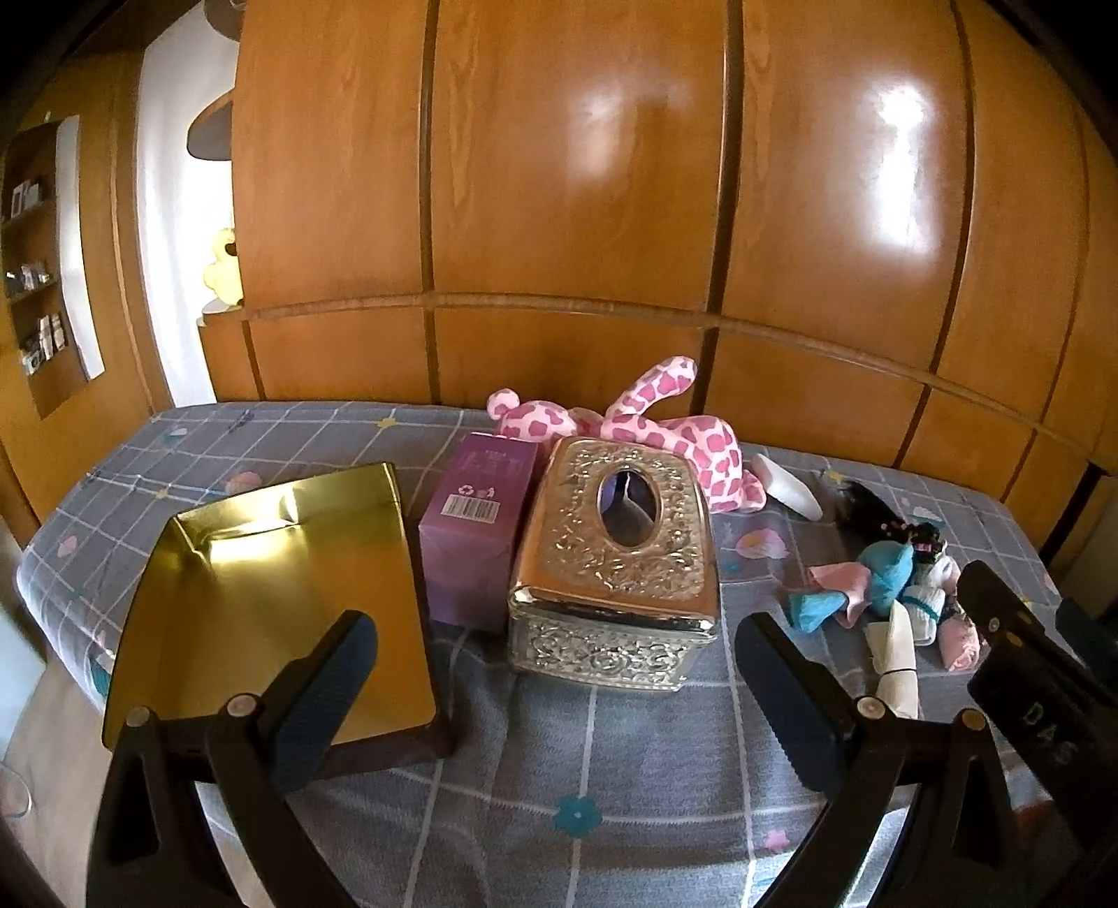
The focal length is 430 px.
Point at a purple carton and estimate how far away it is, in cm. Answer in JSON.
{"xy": [479, 530], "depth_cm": 25.9}
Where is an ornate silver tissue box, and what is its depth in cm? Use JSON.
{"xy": [615, 566], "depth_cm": 23.3}
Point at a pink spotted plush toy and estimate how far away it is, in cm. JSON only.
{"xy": [629, 434], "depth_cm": 35.5}
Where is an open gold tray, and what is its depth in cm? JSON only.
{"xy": [273, 600], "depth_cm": 31.9}
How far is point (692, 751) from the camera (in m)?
0.235
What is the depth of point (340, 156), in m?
0.415
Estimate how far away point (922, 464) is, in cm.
55.1
